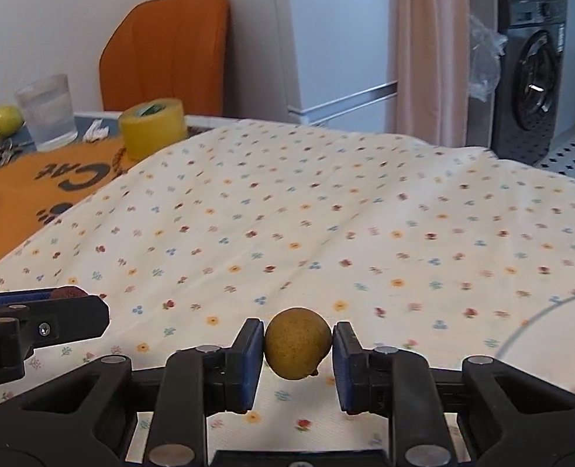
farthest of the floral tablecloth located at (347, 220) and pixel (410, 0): Pixel (410, 0).
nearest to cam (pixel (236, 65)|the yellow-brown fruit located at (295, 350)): The yellow-brown fruit located at (295, 350).
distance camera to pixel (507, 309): 24.4cm.
